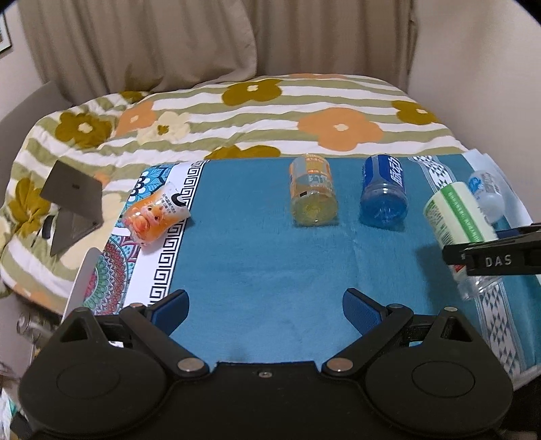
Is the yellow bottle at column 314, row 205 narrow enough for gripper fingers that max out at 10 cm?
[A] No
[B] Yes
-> [B] Yes
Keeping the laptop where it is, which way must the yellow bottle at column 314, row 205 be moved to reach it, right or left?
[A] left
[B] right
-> [A] left
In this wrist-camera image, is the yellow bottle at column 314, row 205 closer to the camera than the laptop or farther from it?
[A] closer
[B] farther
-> [A] closer
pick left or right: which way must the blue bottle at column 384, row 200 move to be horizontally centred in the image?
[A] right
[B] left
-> [B] left
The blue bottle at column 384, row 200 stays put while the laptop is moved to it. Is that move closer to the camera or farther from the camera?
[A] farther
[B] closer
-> [B] closer
